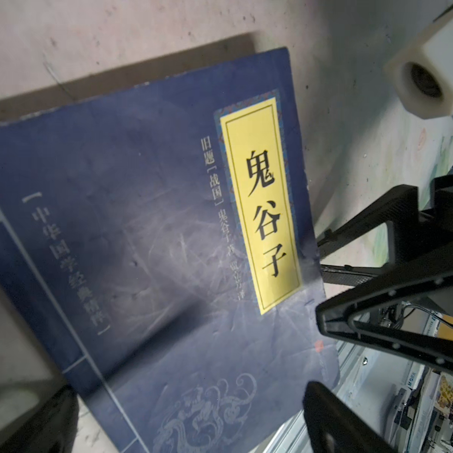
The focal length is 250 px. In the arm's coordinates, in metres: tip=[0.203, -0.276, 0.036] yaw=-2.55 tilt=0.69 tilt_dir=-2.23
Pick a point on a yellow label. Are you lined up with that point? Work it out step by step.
Yellow label: at (262, 205)
Spot straight below the gripper: (170, 376)
Offset right in the image: about 0.045 m
Offset up in the image: about 0.060 m
Image right, in the arm's axes = (cos(yaw), sin(yaw)) = (cos(-2.55), sin(-2.55)) = (-0.830, -0.558)
Image up, in the arm's axes = (-sin(yaw), cos(yaw)) = (0.558, -0.830)
Move = offset right * image right + offset up * image up = 0.045 * (-0.830, -0.558) + 0.060 * (0.558, -0.830) = (-0.004, -0.075) m
New position = tip + move = (0.203, -0.276) + (-0.004, -0.075) = (0.199, -0.351) m
Length of the move = sqrt((-0.004)^2 + (-0.075)^2) = 0.075 m
Lined up (within 0.02 m)? 0.075 >= 0.02, so no
